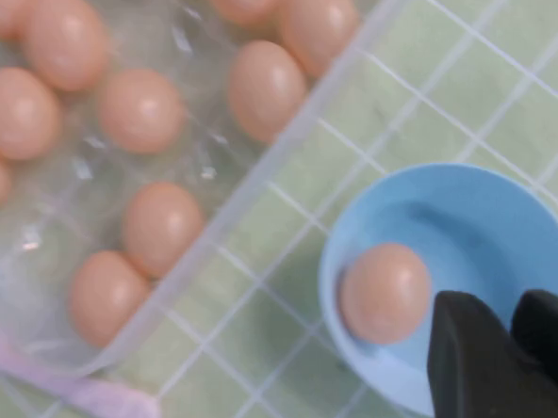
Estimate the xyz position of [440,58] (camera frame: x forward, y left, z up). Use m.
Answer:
(0.314, -0.088, 0.082)

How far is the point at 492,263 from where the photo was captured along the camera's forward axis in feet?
0.953

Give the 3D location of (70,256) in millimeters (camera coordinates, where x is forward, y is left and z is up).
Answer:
(316, 116, -26)

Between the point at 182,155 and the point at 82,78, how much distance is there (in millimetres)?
67

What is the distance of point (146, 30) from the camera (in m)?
0.330

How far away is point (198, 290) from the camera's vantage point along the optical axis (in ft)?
1.004

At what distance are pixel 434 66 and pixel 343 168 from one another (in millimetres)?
74

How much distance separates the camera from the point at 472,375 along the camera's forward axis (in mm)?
80

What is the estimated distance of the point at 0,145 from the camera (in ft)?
1.007

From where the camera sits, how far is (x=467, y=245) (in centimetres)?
29.4

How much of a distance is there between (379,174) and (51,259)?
0.186 m

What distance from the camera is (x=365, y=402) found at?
0.951 feet

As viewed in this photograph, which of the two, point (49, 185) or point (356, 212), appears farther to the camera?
point (49, 185)

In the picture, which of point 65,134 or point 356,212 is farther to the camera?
point 65,134

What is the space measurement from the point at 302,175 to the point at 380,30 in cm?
8.9

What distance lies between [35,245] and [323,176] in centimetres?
16.5

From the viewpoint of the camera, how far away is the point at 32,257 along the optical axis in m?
0.318

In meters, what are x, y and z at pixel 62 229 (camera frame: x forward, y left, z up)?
(0.318, 0.120, -0.011)

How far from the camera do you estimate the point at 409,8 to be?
321 mm

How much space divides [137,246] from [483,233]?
17.3cm
